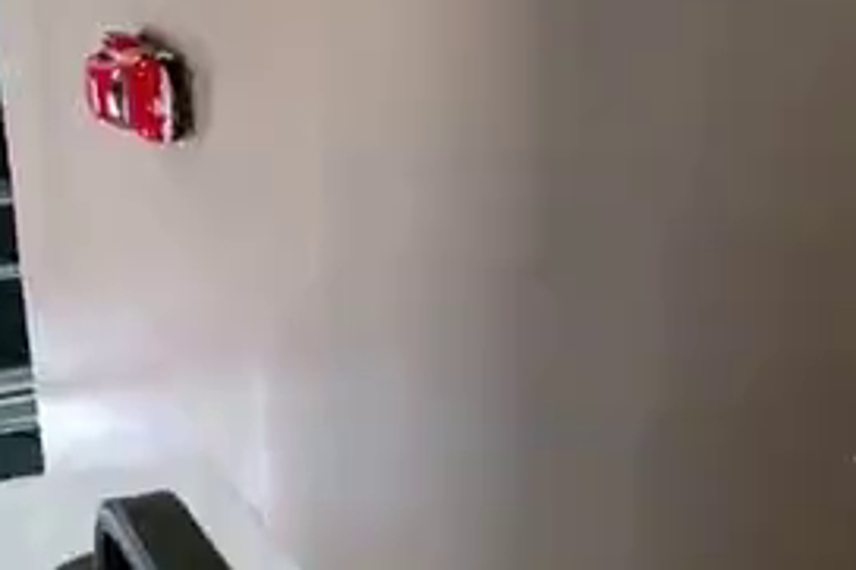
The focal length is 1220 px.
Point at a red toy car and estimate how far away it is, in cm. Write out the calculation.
Location: (140, 92)
Edge pixels: (138, 36), (138, 133)
Span in pixels = 133 − 36 = 97 px
Actual span ≈ 5.5 cm
Depth = focal length × actual span ÷ span in pixels = 1220 × 5.5 ÷ 97 = 69.2 cm
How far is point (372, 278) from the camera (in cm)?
47.4
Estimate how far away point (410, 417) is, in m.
0.466
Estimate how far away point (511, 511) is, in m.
0.406
